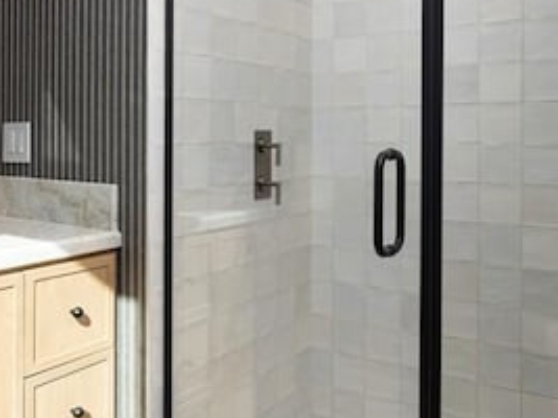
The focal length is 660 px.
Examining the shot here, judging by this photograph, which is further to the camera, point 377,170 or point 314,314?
point 314,314

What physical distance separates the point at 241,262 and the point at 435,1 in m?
0.91

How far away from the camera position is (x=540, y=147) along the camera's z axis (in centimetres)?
212

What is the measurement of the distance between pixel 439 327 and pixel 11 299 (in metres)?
1.02

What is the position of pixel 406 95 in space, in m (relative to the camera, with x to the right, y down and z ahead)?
(0.32, -0.30, 1.70)

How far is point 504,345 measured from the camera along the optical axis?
7.27 feet

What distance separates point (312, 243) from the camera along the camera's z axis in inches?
78.4

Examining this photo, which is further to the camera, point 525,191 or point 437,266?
point 525,191

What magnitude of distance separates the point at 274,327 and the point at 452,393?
0.61 m

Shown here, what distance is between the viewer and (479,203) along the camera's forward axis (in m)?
2.16

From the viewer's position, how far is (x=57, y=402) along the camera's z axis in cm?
160

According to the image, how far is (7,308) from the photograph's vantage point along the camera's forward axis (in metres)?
1.46

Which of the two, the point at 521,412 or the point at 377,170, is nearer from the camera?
the point at 377,170

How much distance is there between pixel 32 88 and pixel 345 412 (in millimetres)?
1336

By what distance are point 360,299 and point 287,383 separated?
363 millimetres

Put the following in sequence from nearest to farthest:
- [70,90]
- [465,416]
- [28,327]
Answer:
[28,327], [70,90], [465,416]

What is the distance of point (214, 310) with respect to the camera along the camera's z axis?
1.93 m

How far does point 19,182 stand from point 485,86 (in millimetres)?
1477

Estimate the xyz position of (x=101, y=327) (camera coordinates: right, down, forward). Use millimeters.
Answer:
(-466, 304, 1724)

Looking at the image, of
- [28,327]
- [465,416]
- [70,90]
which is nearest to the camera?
[28,327]

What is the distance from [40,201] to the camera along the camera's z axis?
1911 millimetres

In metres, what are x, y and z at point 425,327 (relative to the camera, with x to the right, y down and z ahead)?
(0.35, 0.28, 1.68)

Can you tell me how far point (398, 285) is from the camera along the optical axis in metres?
1.80
